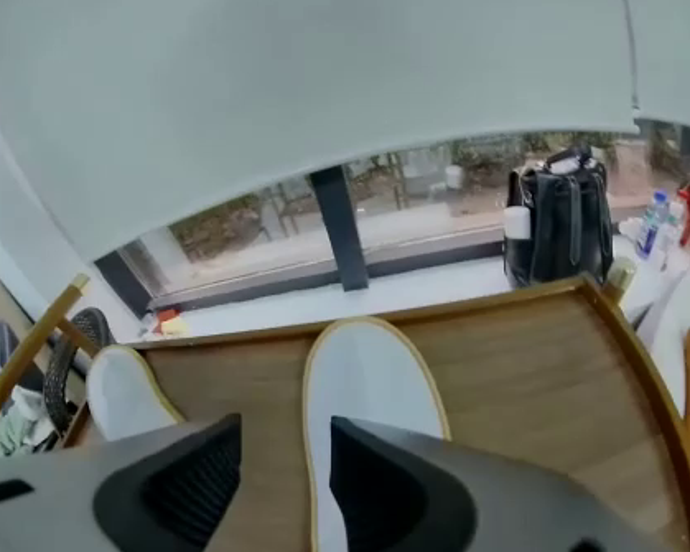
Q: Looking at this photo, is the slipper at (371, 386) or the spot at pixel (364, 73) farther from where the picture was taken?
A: Probably the spot at pixel (364, 73).
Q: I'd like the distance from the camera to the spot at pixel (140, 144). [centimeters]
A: 41.9 cm or so.
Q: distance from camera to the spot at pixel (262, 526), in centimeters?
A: 12.3 cm or so.
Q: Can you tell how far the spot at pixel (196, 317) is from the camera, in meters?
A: 0.811 m or so.
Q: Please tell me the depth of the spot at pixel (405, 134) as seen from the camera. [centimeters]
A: About 46.7 cm.
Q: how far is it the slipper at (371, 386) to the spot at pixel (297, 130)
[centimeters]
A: Close to 47.1 cm.
